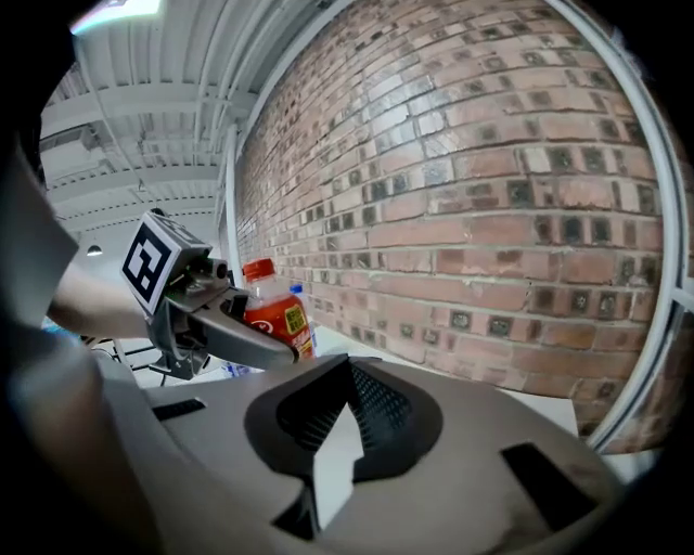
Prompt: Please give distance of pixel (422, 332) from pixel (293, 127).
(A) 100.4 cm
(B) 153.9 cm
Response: (A) 100.4 cm

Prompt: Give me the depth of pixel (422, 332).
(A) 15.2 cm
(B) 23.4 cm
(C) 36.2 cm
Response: (C) 36.2 cm

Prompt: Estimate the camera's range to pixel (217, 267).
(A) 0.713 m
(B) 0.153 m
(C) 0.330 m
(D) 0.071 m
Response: (B) 0.153 m

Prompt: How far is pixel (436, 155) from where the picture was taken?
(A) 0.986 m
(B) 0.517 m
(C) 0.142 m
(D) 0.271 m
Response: (D) 0.271 m

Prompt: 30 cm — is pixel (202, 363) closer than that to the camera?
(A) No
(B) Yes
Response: (B) Yes

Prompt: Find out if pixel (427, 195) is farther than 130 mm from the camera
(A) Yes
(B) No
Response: (A) Yes

